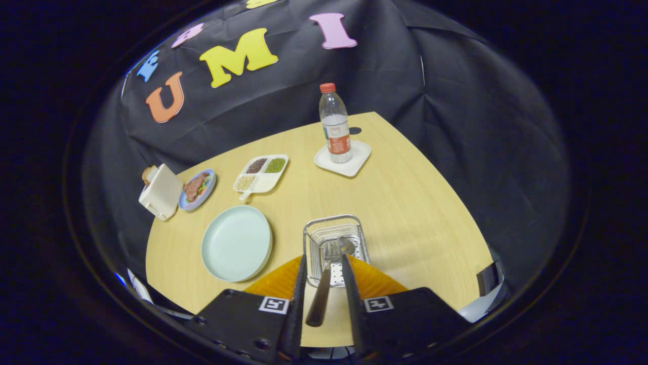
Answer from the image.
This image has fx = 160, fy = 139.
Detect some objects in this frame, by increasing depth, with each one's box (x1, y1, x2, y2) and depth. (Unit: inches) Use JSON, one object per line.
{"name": "light green plate", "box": [201, 205, 272, 282], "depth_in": 11.5}
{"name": "clear plastic bottle", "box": [319, 83, 352, 163], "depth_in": 12.1}
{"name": "white divided tray", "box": [233, 154, 289, 200], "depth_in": 16.5}
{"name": "white square plate", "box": [314, 140, 371, 177], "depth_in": 17.3}
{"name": "blue plate", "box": [178, 169, 217, 211], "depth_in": 18.4}

